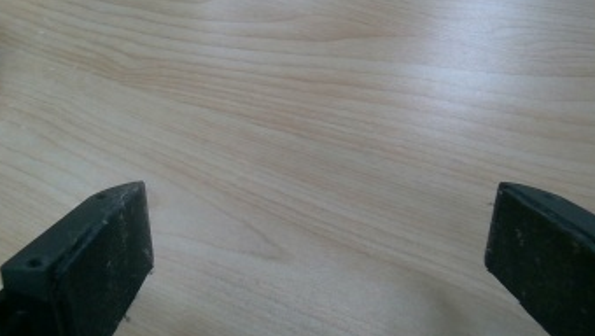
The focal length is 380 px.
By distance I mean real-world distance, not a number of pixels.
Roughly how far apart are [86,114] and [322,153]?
0.102 meters

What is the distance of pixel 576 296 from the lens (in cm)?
6.9

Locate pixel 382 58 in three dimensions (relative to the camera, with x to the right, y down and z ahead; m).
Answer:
(0.040, -0.051, 0.181)

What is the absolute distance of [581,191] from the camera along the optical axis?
135mm

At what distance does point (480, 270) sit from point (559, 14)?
0.159 meters

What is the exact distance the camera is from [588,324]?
0.221 feet

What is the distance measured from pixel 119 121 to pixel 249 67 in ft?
0.205

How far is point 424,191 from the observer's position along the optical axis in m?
0.135

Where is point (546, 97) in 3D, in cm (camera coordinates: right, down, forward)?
(10.6, -3.0, 16.5)

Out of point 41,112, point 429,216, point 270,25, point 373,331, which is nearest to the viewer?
point 373,331

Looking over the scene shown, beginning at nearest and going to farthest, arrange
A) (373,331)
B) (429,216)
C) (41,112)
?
(373,331), (429,216), (41,112)

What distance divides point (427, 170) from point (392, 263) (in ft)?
0.133

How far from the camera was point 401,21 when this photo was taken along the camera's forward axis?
20.0 centimetres

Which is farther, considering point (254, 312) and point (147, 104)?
point (147, 104)

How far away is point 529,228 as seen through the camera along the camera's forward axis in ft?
0.262

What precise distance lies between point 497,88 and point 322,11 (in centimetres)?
9.7

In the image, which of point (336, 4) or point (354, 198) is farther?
point (336, 4)

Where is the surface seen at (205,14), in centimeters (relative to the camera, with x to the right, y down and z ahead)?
(-5.0, -8.3, 20.6)

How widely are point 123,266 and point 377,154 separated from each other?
0.099 m

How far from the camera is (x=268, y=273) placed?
0.383 ft

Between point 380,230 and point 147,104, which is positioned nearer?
point 380,230

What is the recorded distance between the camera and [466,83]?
0.559 ft

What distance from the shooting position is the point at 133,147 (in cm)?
14.8
